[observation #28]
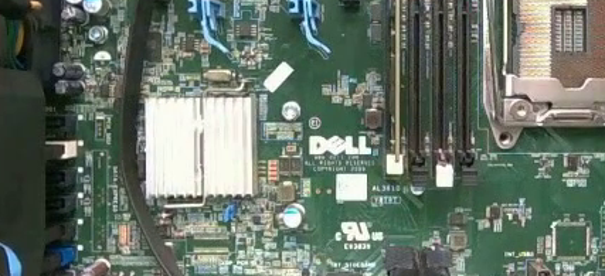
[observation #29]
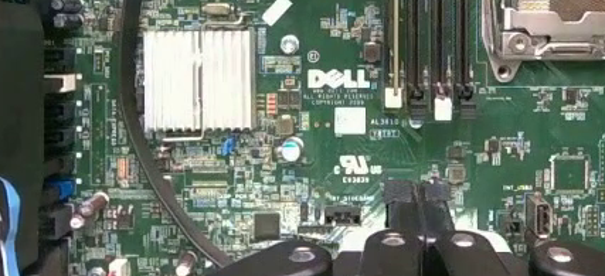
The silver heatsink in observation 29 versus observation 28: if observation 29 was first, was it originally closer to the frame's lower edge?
no

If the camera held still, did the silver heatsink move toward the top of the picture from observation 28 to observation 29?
yes

